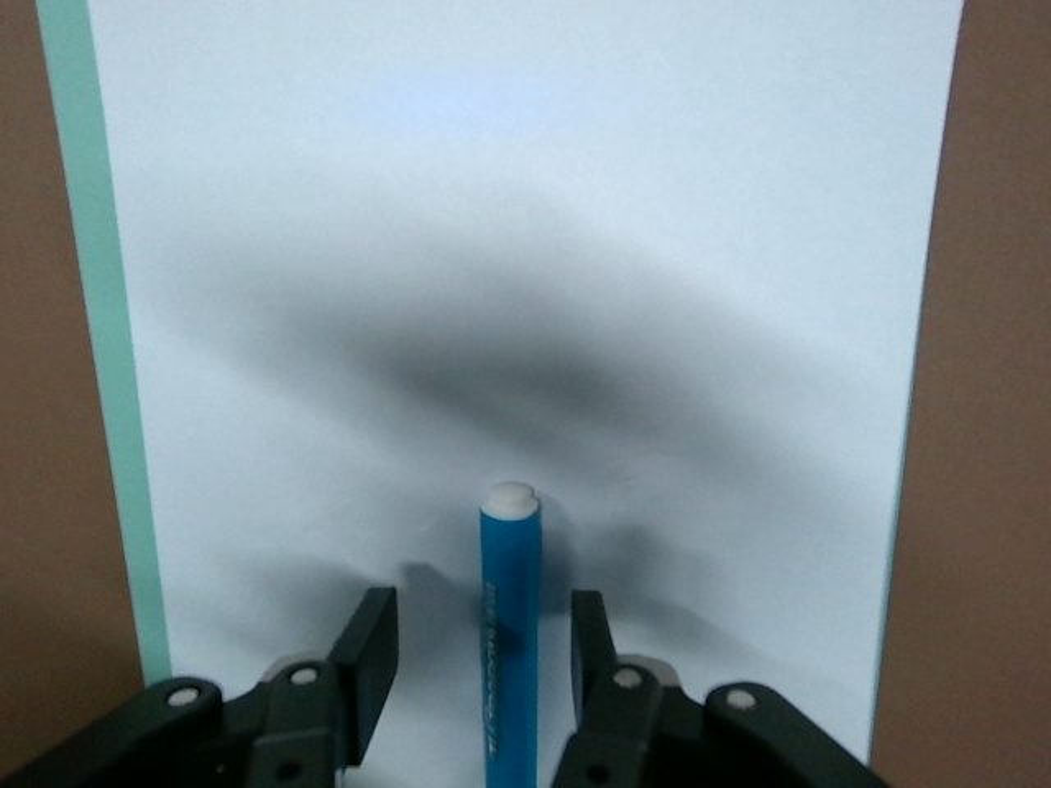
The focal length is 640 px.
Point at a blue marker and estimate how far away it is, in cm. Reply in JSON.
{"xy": [513, 508], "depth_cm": 17.1}
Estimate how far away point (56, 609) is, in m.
0.189
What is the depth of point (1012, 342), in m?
0.165
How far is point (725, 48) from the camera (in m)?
0.152
